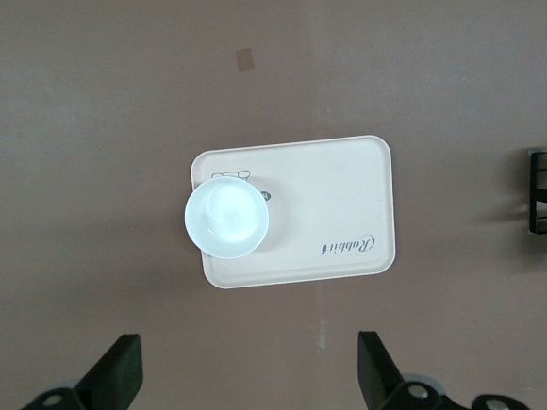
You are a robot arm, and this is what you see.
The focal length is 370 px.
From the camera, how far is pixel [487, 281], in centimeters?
59.9 centimeters

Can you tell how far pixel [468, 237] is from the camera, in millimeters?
586 millimeters

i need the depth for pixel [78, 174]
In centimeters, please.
56.2 centimeters

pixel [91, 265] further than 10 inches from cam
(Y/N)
Y

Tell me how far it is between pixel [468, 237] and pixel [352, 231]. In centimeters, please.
19.0 centimeters

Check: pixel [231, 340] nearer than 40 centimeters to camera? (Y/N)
N

